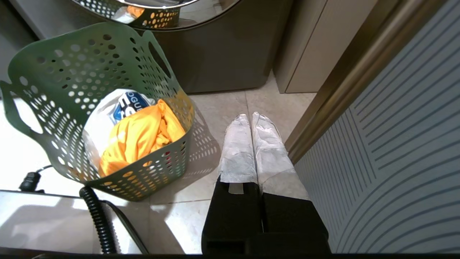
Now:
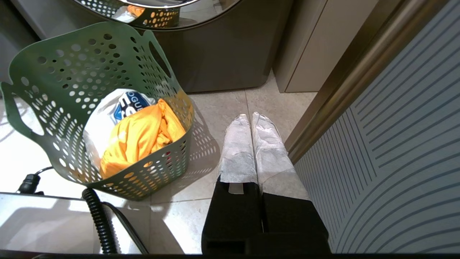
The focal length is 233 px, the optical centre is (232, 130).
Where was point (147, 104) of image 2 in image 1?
[147, 104]
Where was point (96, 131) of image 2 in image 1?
[95, 131]
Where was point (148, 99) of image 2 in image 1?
[147, 100]
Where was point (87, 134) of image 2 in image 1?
[86, 134]
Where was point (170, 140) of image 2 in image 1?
[169, 140]
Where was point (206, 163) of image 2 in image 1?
[206, 163]
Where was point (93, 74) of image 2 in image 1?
[93, 74]
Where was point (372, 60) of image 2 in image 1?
[372, 61]
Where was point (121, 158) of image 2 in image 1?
[120, 158]
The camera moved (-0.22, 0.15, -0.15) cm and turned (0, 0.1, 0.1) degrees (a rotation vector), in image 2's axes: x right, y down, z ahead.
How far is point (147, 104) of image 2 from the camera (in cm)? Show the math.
Match in image 1: (147, 104)
Lens distortion: small
With the camera's turn undone = (147, 104) rotated by (0, -0.1, -0.1) degrees = (146, 104)
Parallax in x = 146 − 147 = -1 px, too small to triangulate
Depth by eye ≈ 68.6 cm
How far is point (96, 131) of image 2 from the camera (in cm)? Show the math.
Match in image 1: (95, 131)
Lens distortion: small
With the camera's turn undone = (95, 131) rotated by (0, -0.1, -0.1) degrees = (94, 131)
Parallax in x = 94 − 96 = -2 px, too small to triangulate
Depth by eye ≈ 64.4 cm
